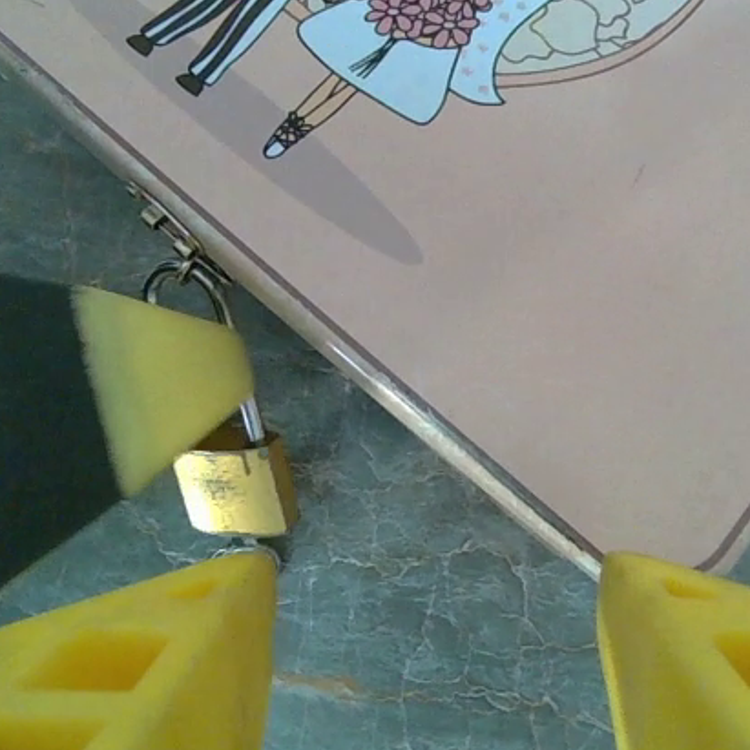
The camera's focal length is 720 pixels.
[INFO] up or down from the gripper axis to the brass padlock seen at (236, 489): Down.
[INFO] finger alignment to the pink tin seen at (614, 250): 0.034 meters right, 0.024 meters up.
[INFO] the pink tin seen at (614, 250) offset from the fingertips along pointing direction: 0.060 meters.
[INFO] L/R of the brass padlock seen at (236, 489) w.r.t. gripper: Left.
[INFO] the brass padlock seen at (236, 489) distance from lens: 0.181 meters.
